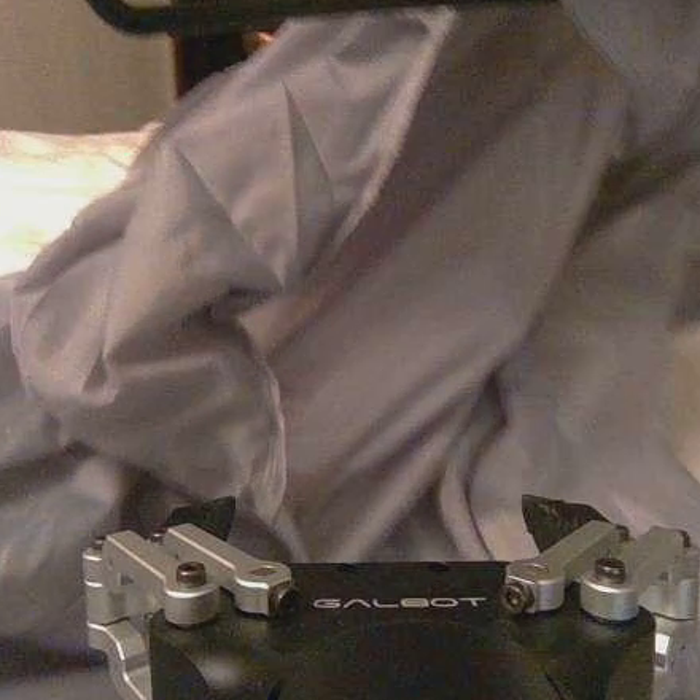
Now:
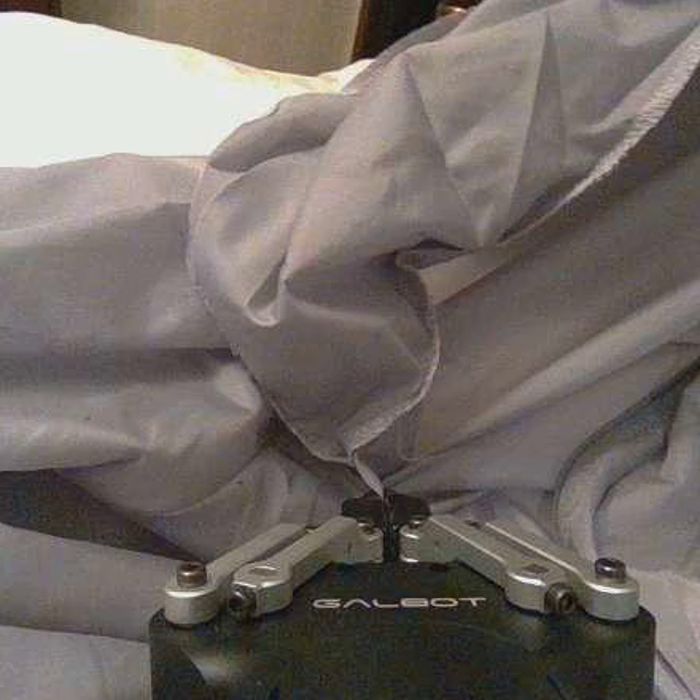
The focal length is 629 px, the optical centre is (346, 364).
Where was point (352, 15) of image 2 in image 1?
[163, 50]
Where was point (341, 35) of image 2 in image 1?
[160, 65]
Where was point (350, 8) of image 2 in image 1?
[160, 44]
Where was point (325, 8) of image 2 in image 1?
[135, 50]
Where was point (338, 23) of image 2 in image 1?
[152, 61]
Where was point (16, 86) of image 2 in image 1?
out of view
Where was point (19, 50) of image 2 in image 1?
out of view
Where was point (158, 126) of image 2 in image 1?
out of view
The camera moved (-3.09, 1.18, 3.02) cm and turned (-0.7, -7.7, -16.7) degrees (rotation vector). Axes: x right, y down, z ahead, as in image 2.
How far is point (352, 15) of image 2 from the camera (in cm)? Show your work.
In image 1: (163, 50)
Lens distortion: small
Without the rotation = (163, 50) rotated by (0.7, 7.7, 16.7) degrees = (346, 20)
Shift in x = 346 - 352 = -6 px, too small to triangulate
Depth ≈ 355.1 cm
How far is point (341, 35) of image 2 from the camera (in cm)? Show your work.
In image 1: (160, 65)
Lens distortion: small
Without the rotation = (160, 65) rotated by (0.7, 7.7, 16.7) degrees = (339, 34)
Shift in x = 339 - 341 = -2 px, too small to triangulate
Depth ≈ 359.0 cm
